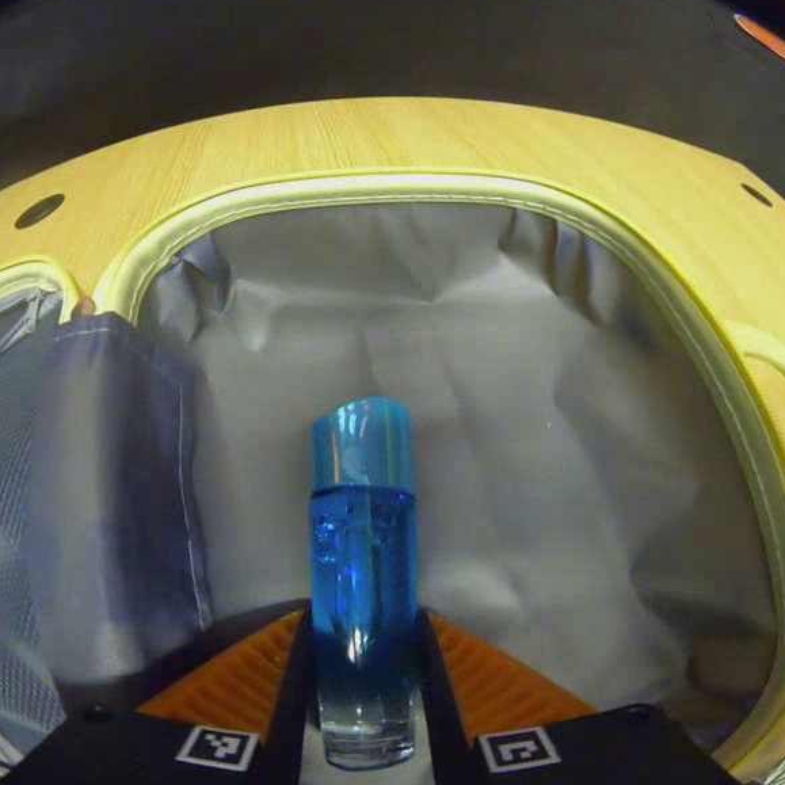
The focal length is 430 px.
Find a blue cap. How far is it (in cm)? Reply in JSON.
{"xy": [365, 448], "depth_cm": 14.0}
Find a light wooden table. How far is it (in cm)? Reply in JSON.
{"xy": [368, 136], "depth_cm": 30.8}
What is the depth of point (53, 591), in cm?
9.2
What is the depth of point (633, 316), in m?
0.165
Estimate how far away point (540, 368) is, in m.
0.190
